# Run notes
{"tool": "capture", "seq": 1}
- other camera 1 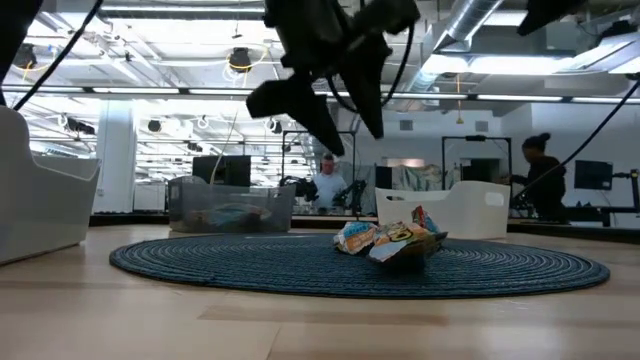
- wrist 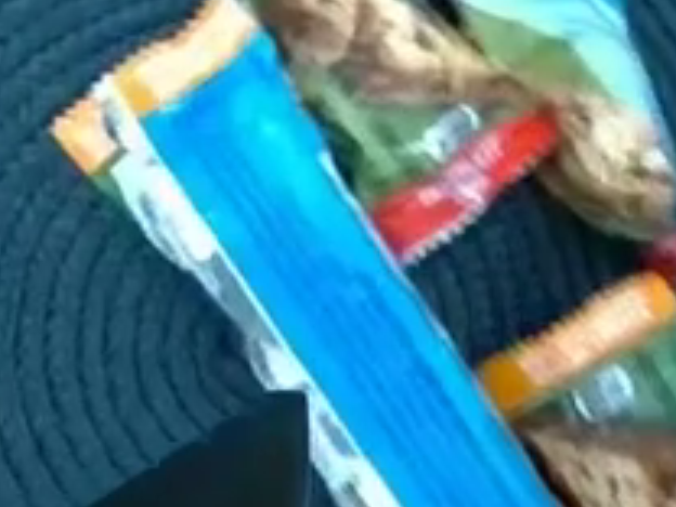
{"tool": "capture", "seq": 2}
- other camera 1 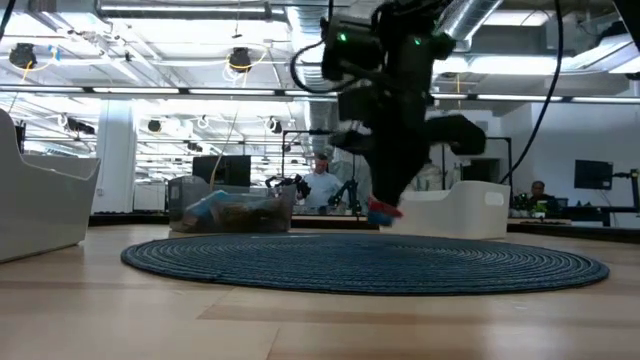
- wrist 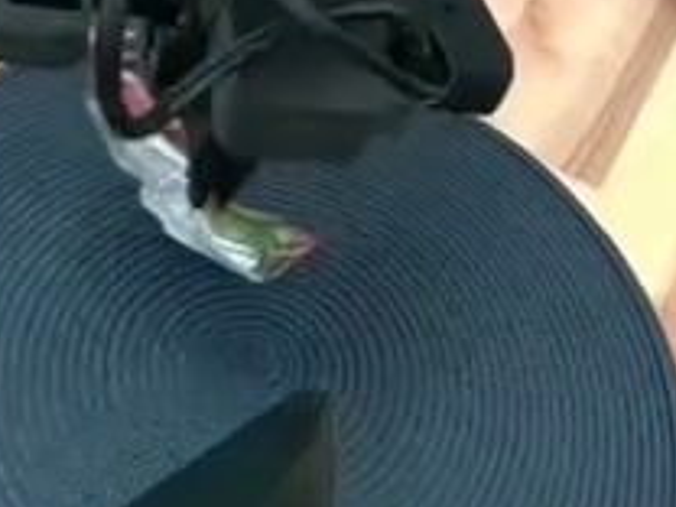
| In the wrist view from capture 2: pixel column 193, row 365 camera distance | 43 cm. |
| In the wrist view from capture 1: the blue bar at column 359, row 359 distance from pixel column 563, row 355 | 4 cm. |
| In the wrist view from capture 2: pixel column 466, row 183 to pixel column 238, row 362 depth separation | 8 cm. |
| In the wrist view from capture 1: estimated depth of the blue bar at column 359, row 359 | 18 cm. |
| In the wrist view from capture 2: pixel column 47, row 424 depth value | 40 cm. |
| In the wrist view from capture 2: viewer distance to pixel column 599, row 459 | 44 cm. |
